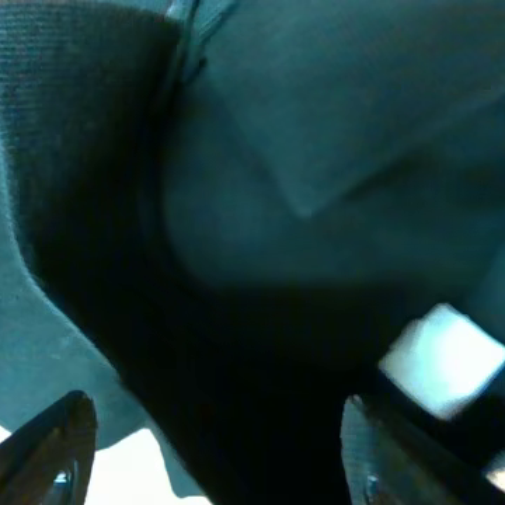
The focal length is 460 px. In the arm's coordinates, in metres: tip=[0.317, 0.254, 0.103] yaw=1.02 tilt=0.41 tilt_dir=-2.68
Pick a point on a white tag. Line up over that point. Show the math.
White tag: pixel (445, 359)
Where the gripper would land: (300, 293)
Error right in the picture: about 0.052 m
Error up in the picture: about -0.015 m
Picture right, in the arm's axes = (cos(yaw), sin(yaw)) = (cos(1.02), sin(1.02)) = (0.523, 0.852)
Picture up, in the arm's axes = (-sin(yaw), cos(yaw)) = (-0.852, 0.523)
Move = error right * picture right + error up * picture up = 0.052 * (0.523, 0.852) + (-0.015) * (-0.852, 0.523) = (0.040, 0.036) m
New position = tip + move = (0.317, 0.254) + (0.040, 0.036) = (0.357, 0.290) m
Length of the move = sqrt(0.040^2 + 0.036^2) = 0.054 m
Lined up before the move (within 0.02 m)? 0.054 >= 0.02, so no
